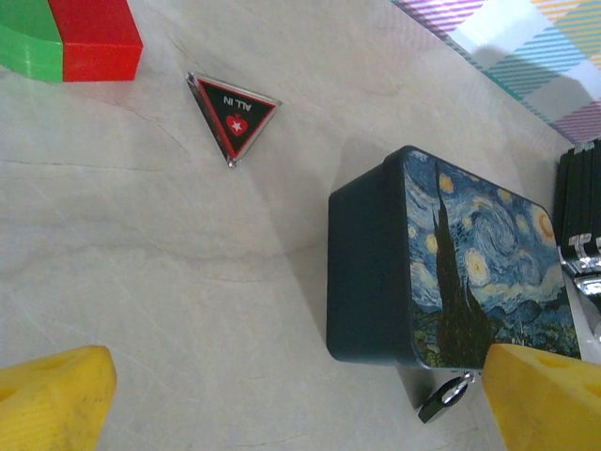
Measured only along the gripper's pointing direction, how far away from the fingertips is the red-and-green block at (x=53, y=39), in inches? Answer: 5.1
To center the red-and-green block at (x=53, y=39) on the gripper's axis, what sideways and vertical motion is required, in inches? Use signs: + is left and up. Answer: 4.6, 3.0
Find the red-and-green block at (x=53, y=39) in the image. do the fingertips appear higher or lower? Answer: lower
